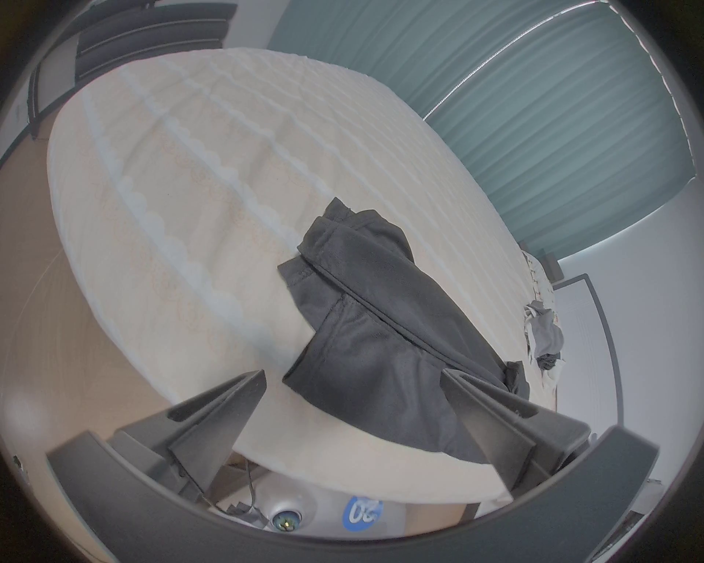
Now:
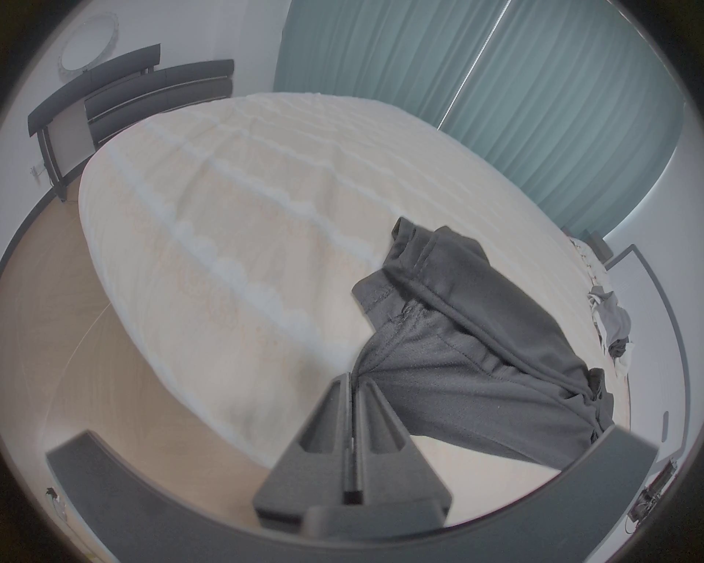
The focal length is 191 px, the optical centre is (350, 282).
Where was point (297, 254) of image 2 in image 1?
[210, 215]
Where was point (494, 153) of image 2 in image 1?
[473, 155]
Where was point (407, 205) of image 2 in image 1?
[337, 184]
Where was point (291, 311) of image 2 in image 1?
[192, 262]
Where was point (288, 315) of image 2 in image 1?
[188, 266]
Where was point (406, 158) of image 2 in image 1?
[363, 138]
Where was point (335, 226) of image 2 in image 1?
[252, 194]
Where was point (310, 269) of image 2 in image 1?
[216, 229]
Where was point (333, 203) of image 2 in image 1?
[259, 172]
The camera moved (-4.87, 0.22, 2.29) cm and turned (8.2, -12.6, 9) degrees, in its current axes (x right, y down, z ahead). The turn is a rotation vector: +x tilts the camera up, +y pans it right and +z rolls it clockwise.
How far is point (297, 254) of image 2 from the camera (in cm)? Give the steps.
Match in image 1: (210, 215)
Lens distortion: too large to triangulate
Depth ~ 12.6 cm
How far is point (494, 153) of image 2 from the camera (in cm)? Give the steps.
Match in image 1: (473, 155)
Lens distortion: too large to triangulate
Depth ~ 99.5 cm
